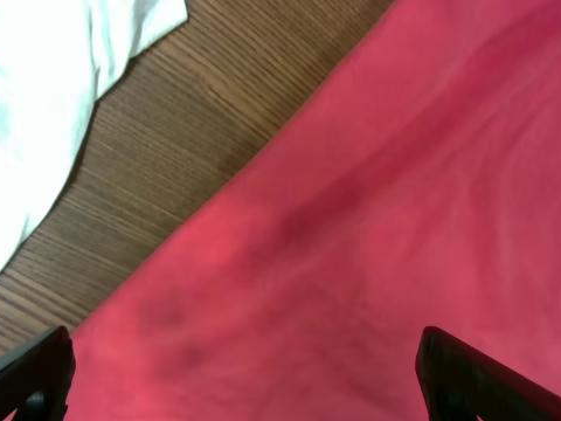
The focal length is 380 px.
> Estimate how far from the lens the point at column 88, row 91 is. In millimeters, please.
The depth is 157 mm.
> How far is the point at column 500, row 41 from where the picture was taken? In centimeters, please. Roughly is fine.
Maybe 21 cm.
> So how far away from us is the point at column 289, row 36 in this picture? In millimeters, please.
180 mm.
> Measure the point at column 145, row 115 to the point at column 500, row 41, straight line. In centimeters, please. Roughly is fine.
roughly 19 cm
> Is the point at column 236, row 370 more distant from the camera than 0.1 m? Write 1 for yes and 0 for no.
1
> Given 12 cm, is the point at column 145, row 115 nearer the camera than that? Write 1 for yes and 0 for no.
0
